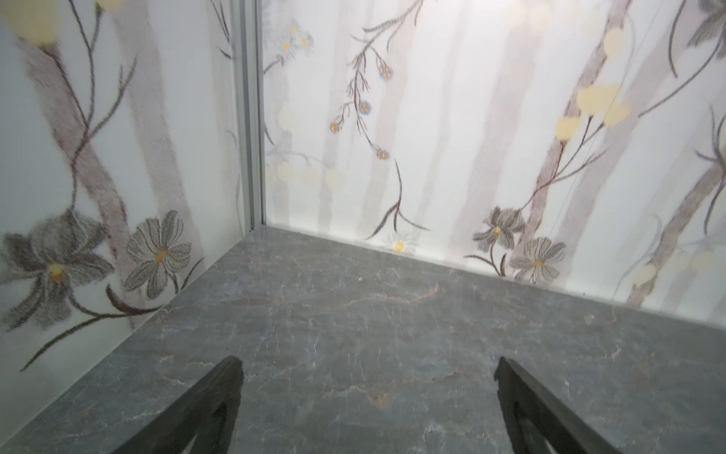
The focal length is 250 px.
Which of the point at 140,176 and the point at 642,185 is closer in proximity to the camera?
the point at 140,176

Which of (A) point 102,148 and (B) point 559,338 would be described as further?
(B) point 559,338

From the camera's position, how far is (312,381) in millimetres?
267

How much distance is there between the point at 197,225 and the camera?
40.5 centimetres

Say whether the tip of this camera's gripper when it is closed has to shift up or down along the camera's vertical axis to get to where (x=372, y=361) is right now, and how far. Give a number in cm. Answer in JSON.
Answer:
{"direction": "down", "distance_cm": 10.0}

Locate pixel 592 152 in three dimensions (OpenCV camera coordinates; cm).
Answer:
(38.6, -11.7, 44.2)

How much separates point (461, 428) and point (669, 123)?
0.550 meters

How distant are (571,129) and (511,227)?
7.30 inches

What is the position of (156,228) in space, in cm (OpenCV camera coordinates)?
(-28.5, 0.5, 33.5)

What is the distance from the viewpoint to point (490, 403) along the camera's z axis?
10.93 inches

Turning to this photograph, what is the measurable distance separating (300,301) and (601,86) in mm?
564

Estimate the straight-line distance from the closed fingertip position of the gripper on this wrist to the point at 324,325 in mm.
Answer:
253

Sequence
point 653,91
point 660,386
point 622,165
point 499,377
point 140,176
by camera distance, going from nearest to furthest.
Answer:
1. point 499,377
2. point 140,176
3. point 660,386
4. point 653,91
5. point 622,165

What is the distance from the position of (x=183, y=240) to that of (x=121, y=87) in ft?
0.650

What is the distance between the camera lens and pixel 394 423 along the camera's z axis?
0.802ft

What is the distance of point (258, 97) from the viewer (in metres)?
0.454

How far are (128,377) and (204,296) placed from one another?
10.6 cm

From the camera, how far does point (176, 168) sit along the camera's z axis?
0.348m

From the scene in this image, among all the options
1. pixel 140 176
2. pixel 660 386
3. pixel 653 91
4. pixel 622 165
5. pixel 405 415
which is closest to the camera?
pixel 405 415

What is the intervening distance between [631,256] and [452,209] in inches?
14.27

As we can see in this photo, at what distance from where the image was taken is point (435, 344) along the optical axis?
331 mm

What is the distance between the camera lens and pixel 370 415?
9.73 inches

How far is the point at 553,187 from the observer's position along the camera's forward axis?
47.1 cm

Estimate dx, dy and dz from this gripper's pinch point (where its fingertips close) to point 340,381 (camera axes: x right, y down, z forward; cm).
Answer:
(-3.3, 10.7, 17.7)

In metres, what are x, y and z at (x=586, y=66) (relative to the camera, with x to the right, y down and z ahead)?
(0.338, -0.233, 0.398)

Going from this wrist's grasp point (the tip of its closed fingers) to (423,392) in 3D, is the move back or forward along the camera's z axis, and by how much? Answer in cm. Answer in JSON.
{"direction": "forward", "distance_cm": 18.1}

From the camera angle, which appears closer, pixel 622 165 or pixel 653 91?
pixel 653 91
